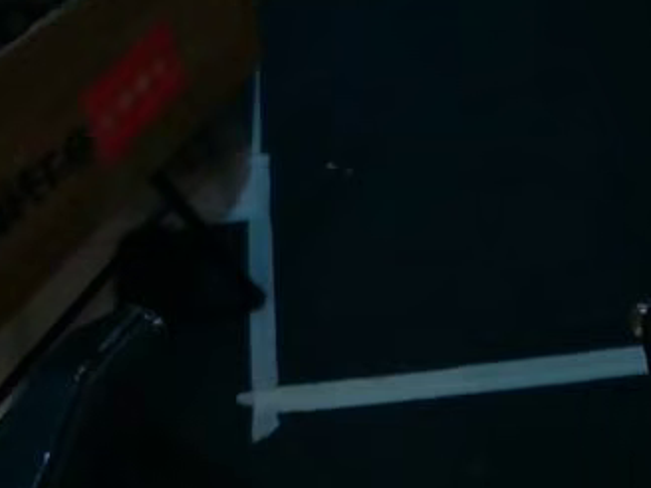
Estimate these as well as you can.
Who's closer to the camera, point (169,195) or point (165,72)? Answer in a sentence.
Of point (169,195) and point (165,72), the one in front from the camera's view is point (165,72).
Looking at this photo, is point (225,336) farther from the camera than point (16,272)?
Yes
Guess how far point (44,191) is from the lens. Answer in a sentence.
Point (44,191) has a depth from the camera of 55.2 cm.
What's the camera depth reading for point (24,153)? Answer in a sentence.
From where the picture was taken, point (24,153) is about 52.1 cm away.
